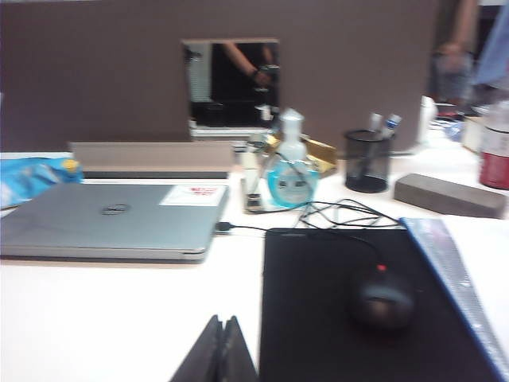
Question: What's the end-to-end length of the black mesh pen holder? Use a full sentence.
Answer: Along its longest axis, the black mesh pen holder measures 12.0 cm.

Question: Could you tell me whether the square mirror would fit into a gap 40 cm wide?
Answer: Yes

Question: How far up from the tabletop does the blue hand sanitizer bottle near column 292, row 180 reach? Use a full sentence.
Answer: The blue hand sanitizer bottle near column 292, row 180 stands 14.5 cm high.

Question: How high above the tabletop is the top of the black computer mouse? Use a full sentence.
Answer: The top of the black computer mouse is 3.6 cm above the tabletop.

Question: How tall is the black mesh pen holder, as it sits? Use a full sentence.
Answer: The black mesh pen holder rises 9.6 cm from the tabletop.

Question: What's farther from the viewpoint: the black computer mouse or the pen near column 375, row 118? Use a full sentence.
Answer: Of the black computer mouse and the pen near column 375, row 118, the one sitting further away is the pen.

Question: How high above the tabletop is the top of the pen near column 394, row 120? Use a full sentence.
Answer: The top of the pen near column 394, row 120 is 12.9 cm above the tabletop.

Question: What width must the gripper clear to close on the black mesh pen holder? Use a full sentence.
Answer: The width across the black mesh pen holder works out to 7.3 cm.

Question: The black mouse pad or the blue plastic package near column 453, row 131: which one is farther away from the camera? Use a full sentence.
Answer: Between the black mouse pad and the blue plastic package near column 453, row 131, the more distant from the lens is the blue plastic package.

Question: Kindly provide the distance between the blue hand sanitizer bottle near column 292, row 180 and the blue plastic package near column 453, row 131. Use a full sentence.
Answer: A string stretched from the blue hand sanitizer bottle near column 292, row 180 to the blue plastic package near column 453, row 131 would measure 68.3 cm.

